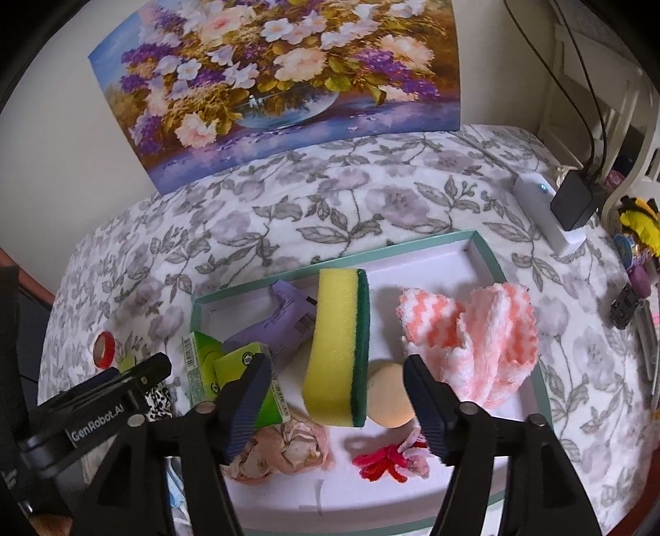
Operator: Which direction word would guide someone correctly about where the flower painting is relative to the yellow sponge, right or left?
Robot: left
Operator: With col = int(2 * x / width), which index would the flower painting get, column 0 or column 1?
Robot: column 0
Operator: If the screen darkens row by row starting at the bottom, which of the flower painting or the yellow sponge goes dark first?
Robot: the yellow sponge
